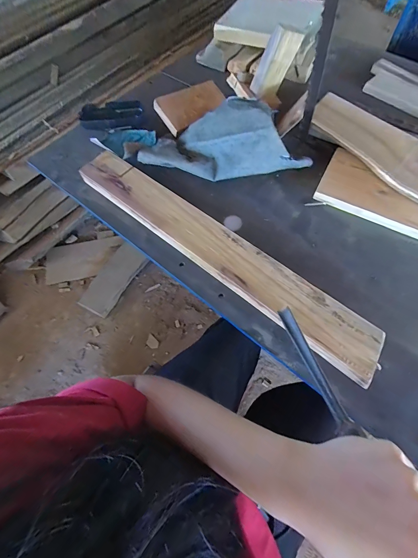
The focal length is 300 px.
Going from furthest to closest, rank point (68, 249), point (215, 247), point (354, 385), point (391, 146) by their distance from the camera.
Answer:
point (68, 249) > point (391, 146) > point (215, 247) > point (354, 385)

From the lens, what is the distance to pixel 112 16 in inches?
47.00

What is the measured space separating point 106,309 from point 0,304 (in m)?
0.414

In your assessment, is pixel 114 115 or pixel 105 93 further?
pixel 105 93

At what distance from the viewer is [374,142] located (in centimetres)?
42.6

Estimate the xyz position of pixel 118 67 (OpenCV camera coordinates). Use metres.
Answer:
(-0.390, -0.915, 1.276)

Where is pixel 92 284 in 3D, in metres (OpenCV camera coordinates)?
(-0.453, 0.021, 1.151)

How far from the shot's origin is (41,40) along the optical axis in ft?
3.672

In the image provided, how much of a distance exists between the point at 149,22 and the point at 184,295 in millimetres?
1225

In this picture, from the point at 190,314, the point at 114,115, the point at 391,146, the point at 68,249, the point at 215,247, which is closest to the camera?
the point at 215,247

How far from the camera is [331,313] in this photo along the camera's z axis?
33.4 centimetres

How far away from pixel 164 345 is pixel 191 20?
155.9cm

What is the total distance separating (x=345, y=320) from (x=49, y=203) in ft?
4.159

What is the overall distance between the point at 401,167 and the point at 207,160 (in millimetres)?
272

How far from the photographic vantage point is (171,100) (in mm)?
499

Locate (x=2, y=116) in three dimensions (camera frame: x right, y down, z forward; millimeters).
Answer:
(-792, -621, 1133)

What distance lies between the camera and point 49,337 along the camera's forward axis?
3.838 ft

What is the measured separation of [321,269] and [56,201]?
1.203 metres

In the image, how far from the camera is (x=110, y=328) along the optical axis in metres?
1.133

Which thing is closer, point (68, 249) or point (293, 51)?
point (293, 51)

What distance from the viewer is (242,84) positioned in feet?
1.655

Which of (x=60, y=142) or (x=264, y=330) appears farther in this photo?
(x=60, y=142)

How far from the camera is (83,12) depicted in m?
1.185
